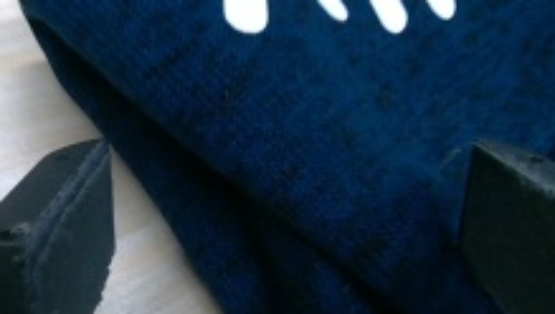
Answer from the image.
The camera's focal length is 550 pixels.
- What's the camera-distance offset of pixel (350, 51) beyond pixel (26, 262)? Answer in mm.
- by 67mm
